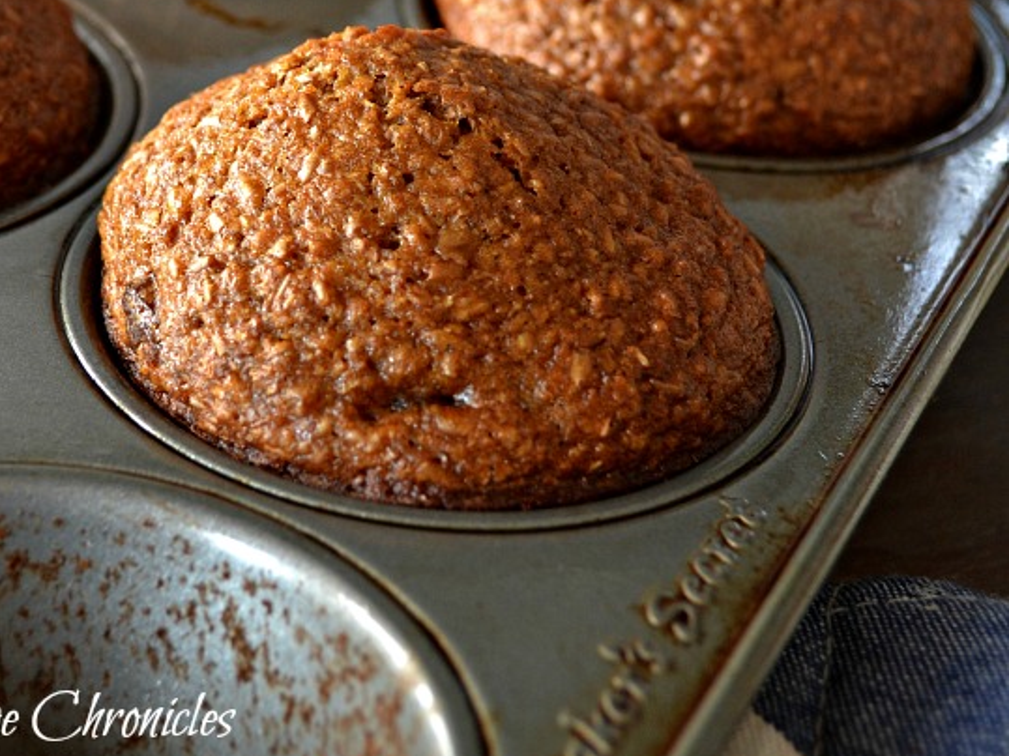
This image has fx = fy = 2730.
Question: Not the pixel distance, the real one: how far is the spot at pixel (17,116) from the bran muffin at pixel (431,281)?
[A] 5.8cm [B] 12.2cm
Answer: A

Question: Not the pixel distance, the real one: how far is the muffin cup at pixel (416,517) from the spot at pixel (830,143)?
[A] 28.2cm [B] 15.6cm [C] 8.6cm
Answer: C

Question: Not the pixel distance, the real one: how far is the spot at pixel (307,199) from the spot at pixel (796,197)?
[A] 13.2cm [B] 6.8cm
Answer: B

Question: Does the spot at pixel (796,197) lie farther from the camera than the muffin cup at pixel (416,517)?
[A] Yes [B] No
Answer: A

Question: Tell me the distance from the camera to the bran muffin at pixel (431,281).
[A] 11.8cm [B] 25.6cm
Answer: B

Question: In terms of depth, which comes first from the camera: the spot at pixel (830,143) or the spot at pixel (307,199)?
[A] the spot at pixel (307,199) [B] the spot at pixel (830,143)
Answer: A

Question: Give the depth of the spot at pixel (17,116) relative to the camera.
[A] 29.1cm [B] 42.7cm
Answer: A

